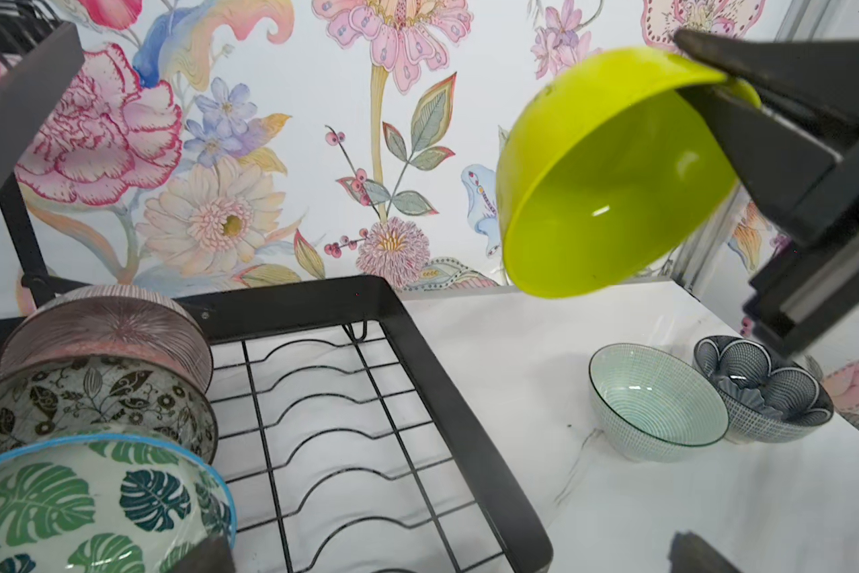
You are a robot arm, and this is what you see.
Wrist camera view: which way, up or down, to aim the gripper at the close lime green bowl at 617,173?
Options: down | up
up
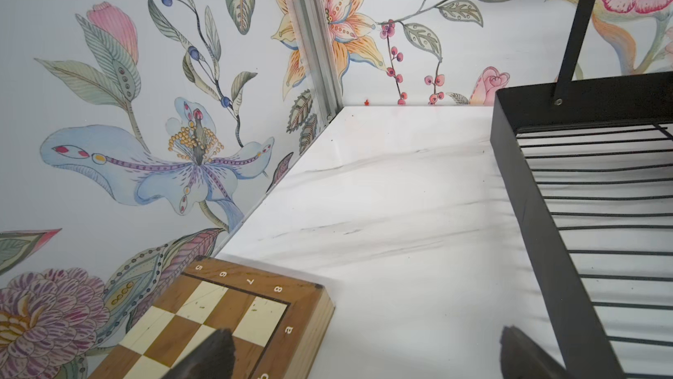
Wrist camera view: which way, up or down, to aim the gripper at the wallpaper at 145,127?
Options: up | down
up
